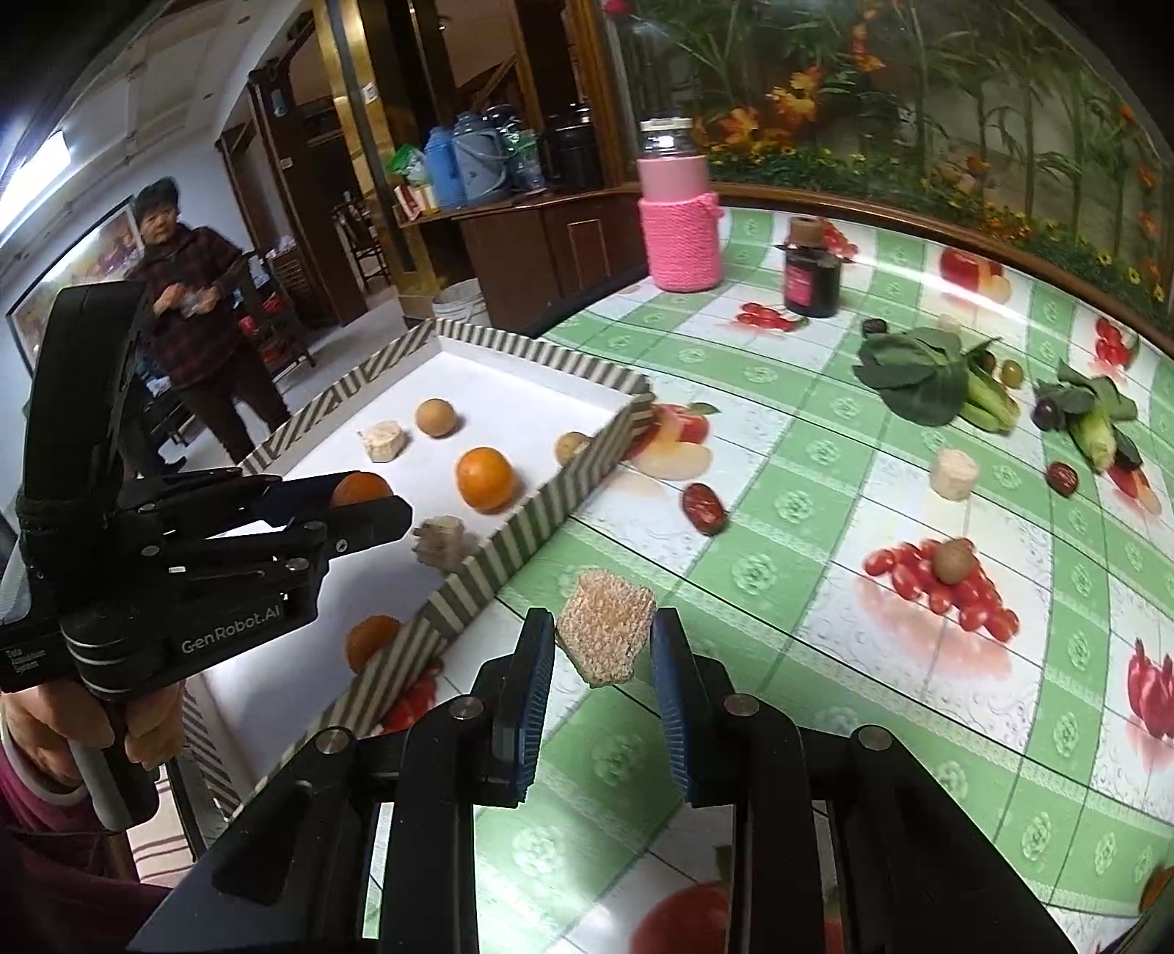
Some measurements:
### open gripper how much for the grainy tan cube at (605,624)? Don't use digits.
two centimetres

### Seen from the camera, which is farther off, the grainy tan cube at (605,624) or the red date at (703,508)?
the red date

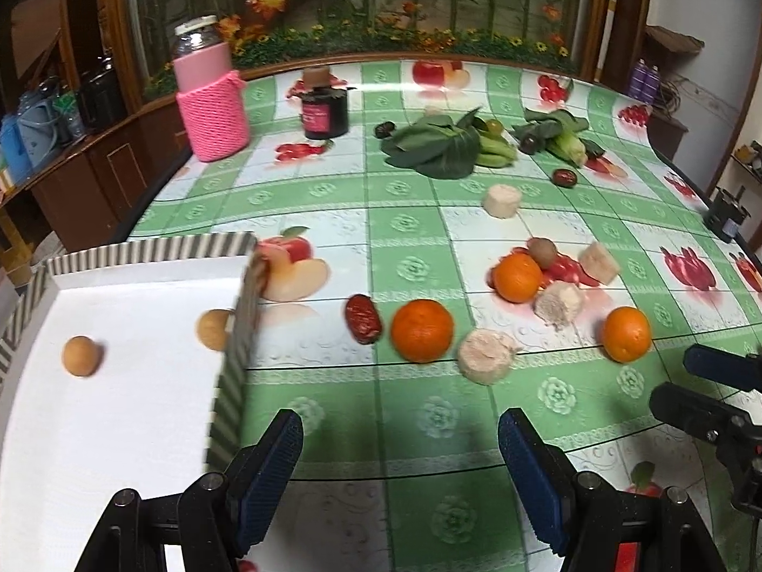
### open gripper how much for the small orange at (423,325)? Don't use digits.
three centimetres

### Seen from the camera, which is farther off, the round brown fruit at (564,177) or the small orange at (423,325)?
the round brown fruit

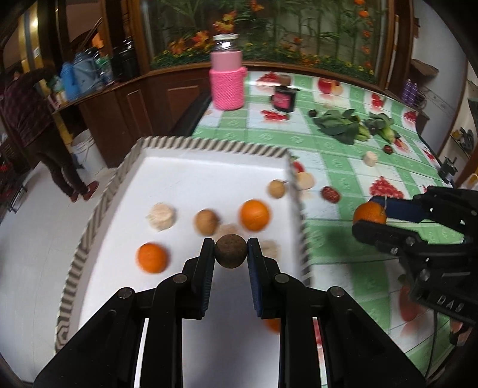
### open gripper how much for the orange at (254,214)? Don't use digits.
three centimetres

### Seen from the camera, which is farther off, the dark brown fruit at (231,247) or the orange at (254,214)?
the orange

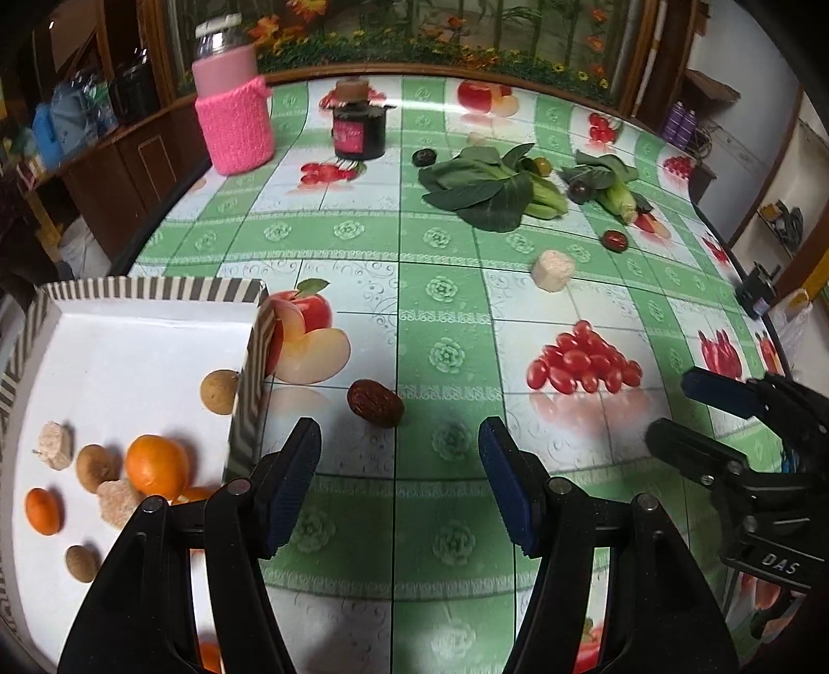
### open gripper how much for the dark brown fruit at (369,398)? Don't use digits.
two centimetres

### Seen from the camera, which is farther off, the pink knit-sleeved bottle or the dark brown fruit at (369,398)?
the pink knit-sleeved bottle

